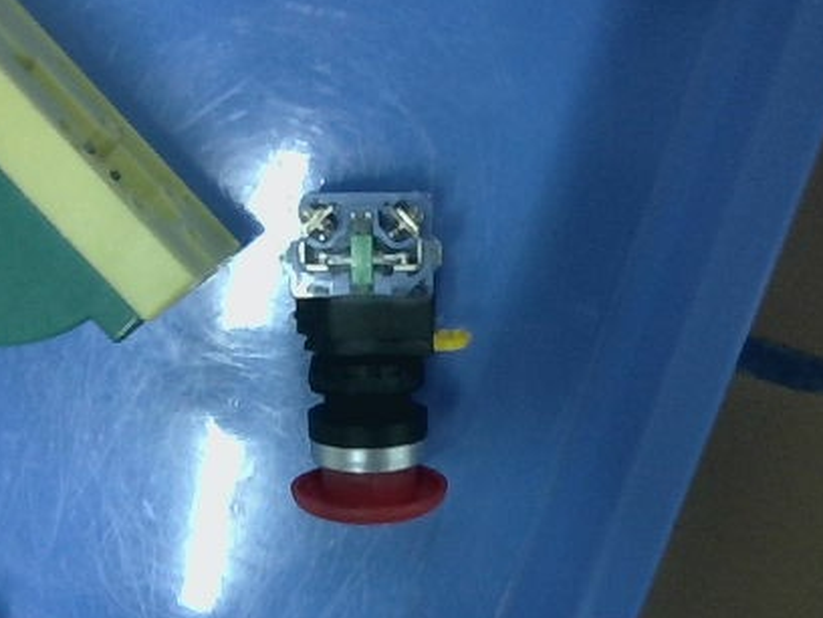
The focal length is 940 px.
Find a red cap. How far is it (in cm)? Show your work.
Pixel: (339, 497)
Opposite edges: (295, 497), (444, 494)
Span in the image = √((444 - 295)² + (497 - 494)²) = 149 px
Actual span ≈ 3.6 cm
Distance = focal length × actual span / span in the image = 940 × 3.6 / 149 = 22.7 cm
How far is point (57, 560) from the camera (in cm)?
25.9
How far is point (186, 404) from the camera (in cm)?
24.8
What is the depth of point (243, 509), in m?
0.255
